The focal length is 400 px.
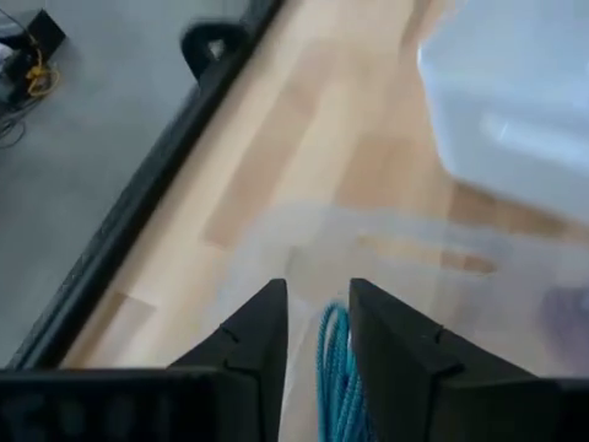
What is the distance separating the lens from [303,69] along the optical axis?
0.370 metres

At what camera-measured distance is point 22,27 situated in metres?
2.636

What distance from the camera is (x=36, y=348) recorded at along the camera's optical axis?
0.884 feet

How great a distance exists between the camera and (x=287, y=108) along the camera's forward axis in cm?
34.6

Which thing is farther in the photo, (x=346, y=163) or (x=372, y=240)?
(x=346, y=163)

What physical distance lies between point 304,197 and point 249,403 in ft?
0.771

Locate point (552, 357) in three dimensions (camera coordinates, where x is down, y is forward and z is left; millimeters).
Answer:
(64, 187, -120)

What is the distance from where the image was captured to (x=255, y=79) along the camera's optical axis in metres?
0.387

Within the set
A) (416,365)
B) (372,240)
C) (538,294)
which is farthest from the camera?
(372,240)

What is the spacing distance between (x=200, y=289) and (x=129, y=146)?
6.142ft

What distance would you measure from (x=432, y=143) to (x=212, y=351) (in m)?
0.250

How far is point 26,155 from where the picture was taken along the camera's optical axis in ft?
7.233

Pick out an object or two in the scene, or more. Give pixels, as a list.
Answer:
- teal cable (339, 367)

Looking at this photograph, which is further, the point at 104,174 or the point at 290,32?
the point at 104,174

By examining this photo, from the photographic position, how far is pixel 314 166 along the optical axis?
0.299 meters

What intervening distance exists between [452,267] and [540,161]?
0.229 feet

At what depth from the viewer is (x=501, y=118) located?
18.5cm

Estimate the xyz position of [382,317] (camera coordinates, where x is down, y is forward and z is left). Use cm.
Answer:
(1.9, 8.1, -1.8)
